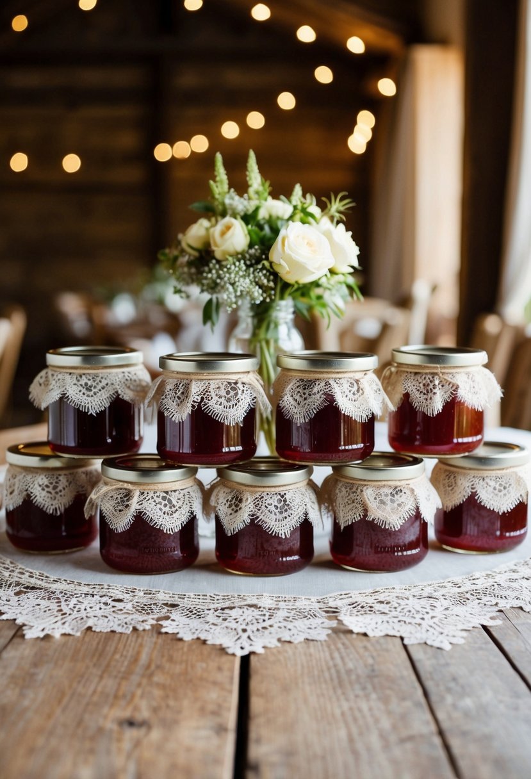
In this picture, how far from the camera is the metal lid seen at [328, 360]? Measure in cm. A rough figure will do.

around 101 cm

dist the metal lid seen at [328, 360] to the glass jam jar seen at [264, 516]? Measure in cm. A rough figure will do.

around 13 cm

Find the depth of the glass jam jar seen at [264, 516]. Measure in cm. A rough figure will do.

around 99 cm

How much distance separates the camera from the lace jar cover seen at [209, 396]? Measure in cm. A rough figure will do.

around 101 cm

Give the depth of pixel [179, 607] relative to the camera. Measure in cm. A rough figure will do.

around 95 cm

